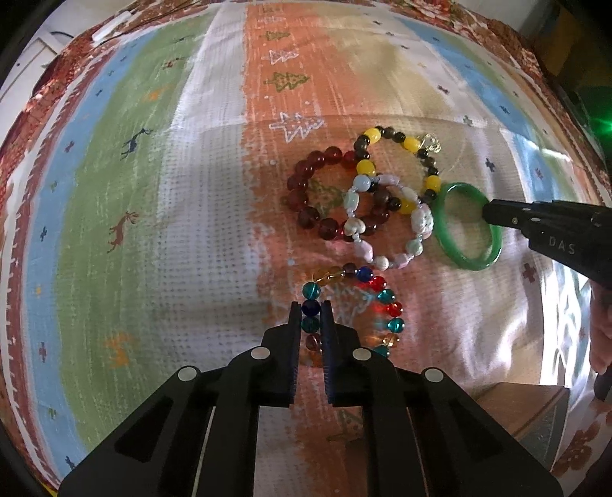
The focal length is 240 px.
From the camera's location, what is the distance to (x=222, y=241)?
13.3 centimetres

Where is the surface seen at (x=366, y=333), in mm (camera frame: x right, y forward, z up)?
(33, 129, -47)

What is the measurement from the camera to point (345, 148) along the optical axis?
0.163 m

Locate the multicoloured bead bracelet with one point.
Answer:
(353, 310)

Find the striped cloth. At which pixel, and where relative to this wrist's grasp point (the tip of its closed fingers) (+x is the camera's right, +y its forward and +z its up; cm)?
[152,229], offset (-10.3, -0.1, 5.0)

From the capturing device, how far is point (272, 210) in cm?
14.3

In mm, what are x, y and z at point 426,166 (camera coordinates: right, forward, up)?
(96, 167, 71)

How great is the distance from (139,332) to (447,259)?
0.686 feet

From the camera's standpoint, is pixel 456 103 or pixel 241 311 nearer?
pixel 241 311

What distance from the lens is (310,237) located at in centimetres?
14.0

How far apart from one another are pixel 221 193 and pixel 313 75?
0.518 feet

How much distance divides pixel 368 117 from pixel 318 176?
80 mm

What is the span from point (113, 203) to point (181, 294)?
101 millimetres

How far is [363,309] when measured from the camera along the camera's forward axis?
0.436ft

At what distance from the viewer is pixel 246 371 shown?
0.068 m

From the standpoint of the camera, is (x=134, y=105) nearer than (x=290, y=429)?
No

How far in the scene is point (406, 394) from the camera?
63 millimetres

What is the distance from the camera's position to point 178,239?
13.0 cm

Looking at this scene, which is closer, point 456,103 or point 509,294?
point 509,294
